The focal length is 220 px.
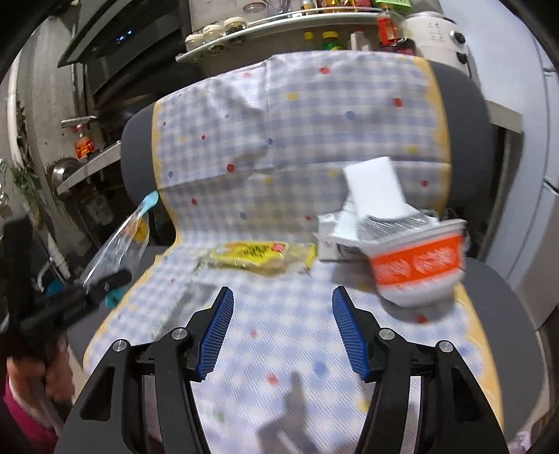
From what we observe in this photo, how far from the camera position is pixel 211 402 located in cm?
16.5

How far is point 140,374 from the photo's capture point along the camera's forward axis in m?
0.056

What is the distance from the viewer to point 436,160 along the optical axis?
261 mm

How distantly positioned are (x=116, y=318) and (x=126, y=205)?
121.8 cm

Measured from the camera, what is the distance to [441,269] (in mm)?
173

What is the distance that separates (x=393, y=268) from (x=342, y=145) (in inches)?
7.69

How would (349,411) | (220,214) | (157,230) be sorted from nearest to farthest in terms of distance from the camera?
1. (349,411)
2. (220,214)
3. (157,230)

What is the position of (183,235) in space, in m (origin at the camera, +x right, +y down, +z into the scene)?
(-0.241, -0.007, 0.488)

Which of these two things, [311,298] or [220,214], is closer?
[311,298]

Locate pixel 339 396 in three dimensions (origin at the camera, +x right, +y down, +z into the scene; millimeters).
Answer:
(55, 153, 161)

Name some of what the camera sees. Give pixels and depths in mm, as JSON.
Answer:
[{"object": "white carton", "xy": [377, 195], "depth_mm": 256}, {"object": "yellow snack packet", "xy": [258, 256], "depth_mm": 346}, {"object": "blue checked cloth", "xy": [314, 122], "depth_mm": 290}]

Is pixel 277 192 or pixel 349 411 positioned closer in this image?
pixel 349 411

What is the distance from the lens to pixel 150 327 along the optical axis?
0.847 ft

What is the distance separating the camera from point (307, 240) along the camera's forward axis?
1.294ft

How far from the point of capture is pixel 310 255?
0.364 m

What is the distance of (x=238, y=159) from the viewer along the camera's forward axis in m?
0.350

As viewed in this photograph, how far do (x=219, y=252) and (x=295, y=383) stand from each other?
259mm

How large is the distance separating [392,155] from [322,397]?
0.330 m
